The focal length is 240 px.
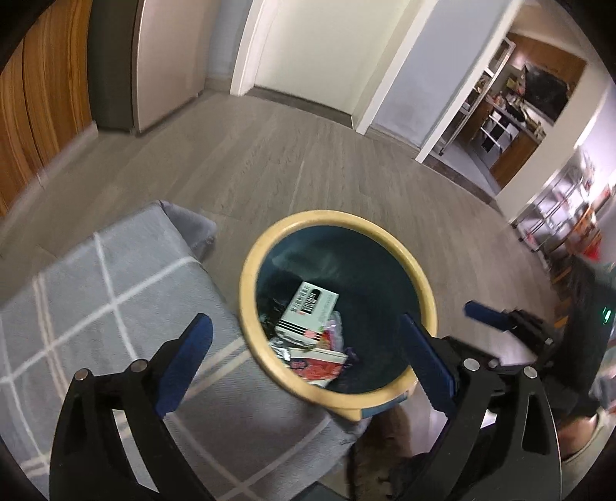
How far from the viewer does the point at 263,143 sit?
0.852 m

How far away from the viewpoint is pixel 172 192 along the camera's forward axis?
590mm

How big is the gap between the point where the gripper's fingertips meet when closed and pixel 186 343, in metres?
0.068

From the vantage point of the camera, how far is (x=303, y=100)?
1288 mm

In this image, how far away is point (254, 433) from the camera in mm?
176

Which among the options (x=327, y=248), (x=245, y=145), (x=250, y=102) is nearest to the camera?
(x=327, y=248)

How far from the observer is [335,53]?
1030 millimetres

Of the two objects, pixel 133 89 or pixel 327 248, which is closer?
pixel 327 248

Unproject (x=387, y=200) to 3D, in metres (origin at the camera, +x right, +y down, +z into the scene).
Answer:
(0.324, -0.208, 0.887)

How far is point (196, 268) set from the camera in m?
0.255

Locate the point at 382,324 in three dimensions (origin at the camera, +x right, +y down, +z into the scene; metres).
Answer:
(0.136, 0.127, 0.393)

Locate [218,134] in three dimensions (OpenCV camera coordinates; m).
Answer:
(-0.344, -0.465, 0.808)

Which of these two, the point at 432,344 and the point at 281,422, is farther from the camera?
the point at 281,422

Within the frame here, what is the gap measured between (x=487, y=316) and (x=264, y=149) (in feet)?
2.823

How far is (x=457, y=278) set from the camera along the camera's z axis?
78.0cm

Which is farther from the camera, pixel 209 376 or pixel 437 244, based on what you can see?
pixel 437 244

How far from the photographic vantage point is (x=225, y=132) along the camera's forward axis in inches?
32.63

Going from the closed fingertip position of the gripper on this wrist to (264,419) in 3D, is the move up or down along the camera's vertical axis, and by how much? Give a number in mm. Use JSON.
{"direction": "down", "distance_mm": 127}

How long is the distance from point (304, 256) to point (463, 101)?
132.5cm

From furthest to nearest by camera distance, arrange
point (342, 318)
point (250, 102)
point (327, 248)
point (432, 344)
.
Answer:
1. point (250, 102)
2. point (342, 318)
3. point (327, 248)
4. point (432, 344)

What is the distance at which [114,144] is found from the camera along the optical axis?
2.022 ft

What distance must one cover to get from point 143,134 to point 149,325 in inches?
34.36

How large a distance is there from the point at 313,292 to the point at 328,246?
10.8 centimetres

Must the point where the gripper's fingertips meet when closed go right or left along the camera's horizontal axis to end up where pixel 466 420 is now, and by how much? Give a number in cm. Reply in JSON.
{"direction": "right", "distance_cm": 4.3}

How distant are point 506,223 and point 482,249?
0.932 metres

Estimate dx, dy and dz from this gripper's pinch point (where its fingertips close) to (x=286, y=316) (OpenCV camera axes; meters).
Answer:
(-0.031, 0.071, 0.252)

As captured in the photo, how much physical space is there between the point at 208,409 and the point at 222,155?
2.515 ft
